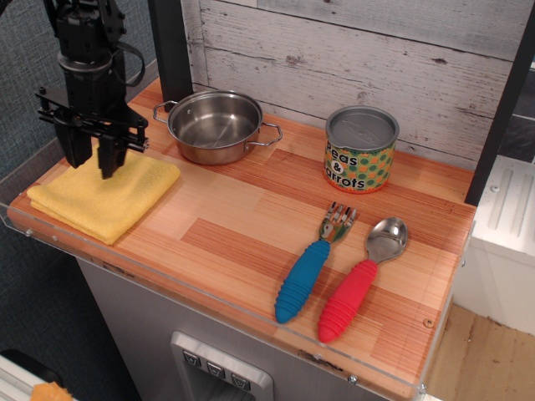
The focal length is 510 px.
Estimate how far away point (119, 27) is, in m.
0.398
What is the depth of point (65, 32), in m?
0.373
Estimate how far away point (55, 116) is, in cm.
43.5
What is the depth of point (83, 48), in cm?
38.1
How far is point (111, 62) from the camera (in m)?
0.403
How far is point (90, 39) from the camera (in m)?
0.375
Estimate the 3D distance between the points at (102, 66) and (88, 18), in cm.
3.6
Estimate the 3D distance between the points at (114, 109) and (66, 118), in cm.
4.3
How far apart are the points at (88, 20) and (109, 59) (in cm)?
3.6
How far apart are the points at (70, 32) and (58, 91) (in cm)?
7.9
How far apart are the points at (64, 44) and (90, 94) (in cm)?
4.2
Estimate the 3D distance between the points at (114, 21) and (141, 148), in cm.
10.4
